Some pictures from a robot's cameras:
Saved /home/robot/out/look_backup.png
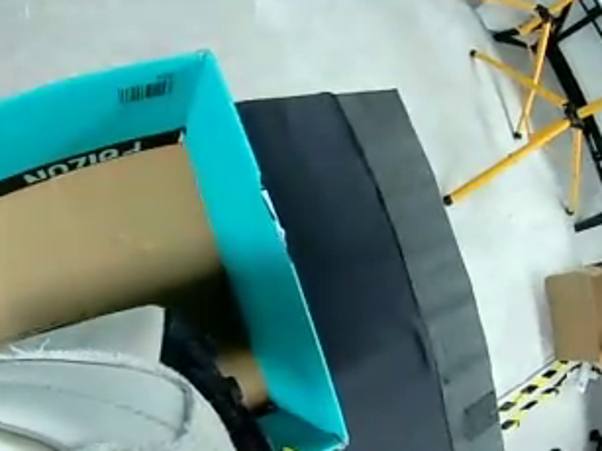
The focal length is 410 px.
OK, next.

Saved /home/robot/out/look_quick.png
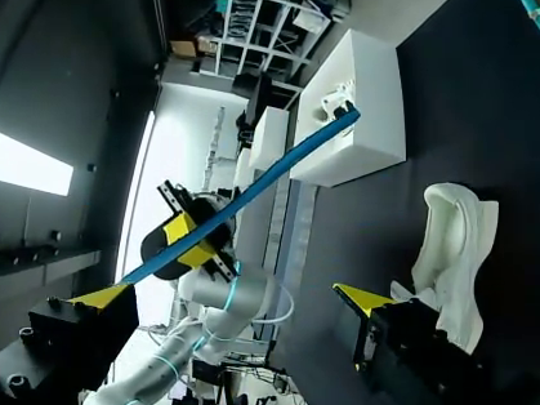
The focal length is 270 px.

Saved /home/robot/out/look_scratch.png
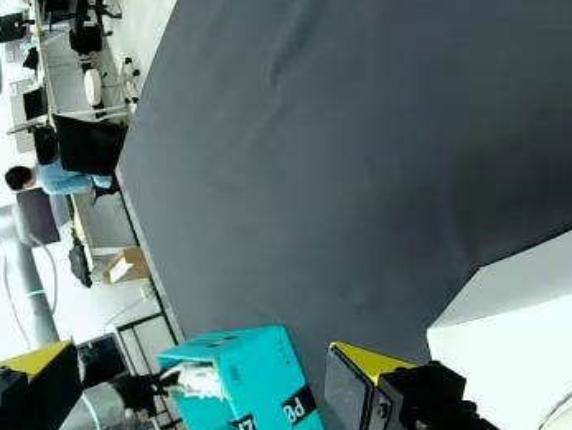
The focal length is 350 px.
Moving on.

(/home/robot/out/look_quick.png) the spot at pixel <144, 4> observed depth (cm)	292.6
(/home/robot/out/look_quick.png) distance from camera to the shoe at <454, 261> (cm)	26.6
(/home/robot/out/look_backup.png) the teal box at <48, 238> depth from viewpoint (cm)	33.1
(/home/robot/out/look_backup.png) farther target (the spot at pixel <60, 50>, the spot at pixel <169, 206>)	spot at pixel <60, 50>
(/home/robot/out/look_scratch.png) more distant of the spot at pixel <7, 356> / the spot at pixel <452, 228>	spot at pixel <7, 356>
